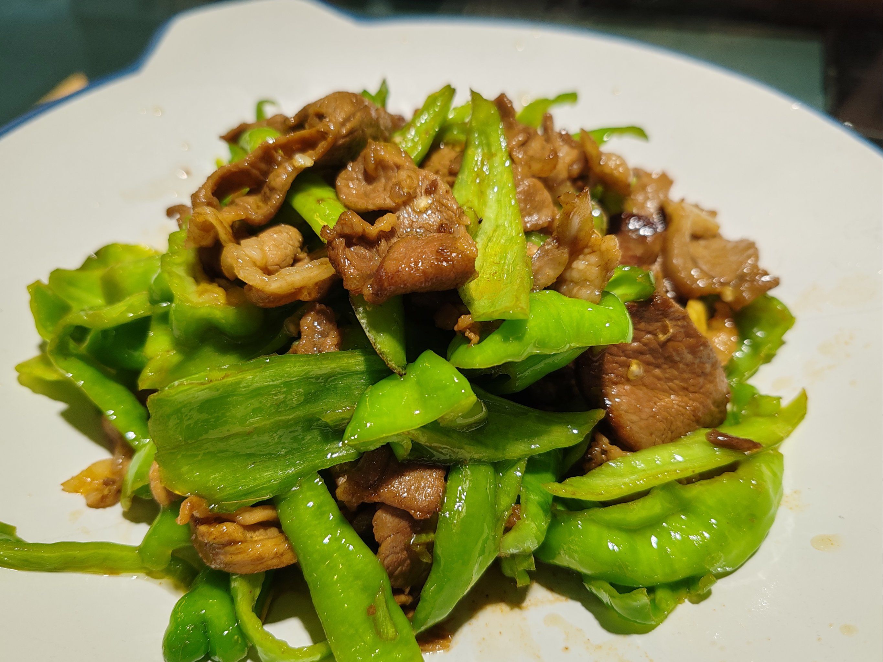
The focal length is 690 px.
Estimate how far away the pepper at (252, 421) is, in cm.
15.4
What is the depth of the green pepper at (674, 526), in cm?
15.5
